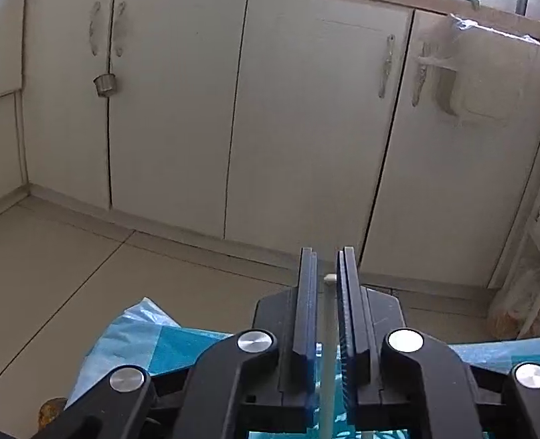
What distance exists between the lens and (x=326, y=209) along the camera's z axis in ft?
3.33

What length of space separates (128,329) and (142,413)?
312 millimetres

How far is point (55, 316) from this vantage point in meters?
0.89

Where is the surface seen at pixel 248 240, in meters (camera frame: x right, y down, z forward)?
(-0.059, 0.058, 1.125)

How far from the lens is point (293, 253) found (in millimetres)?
1108

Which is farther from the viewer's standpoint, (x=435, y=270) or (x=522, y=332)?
(x=435, y=270)

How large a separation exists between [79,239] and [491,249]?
1.16 metres

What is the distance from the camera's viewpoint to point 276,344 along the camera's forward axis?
8.4cm

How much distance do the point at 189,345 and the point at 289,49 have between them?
708mm

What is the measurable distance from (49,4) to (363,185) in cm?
99.4

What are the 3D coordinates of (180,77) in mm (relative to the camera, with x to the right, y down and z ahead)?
(-225, -337, 944)

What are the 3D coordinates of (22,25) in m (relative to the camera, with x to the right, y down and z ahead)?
(-0.762, -0.531, 0.968)

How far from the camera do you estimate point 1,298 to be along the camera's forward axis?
887 mm

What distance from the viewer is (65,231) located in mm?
1176

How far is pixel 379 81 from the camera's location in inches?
32.89

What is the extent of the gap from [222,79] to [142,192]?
41.6cm

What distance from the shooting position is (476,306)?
1.03 metres

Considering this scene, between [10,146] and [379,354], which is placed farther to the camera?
[10,146]

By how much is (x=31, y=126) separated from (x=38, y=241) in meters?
0.36

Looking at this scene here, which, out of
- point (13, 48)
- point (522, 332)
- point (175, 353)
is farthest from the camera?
point (13, 48)

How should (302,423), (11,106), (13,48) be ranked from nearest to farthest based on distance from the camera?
1. (302,423)
2. (13,48)
3. (11,106)

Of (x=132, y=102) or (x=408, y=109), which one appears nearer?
(x=408, y=109)

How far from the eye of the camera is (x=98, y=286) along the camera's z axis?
3.294 ft
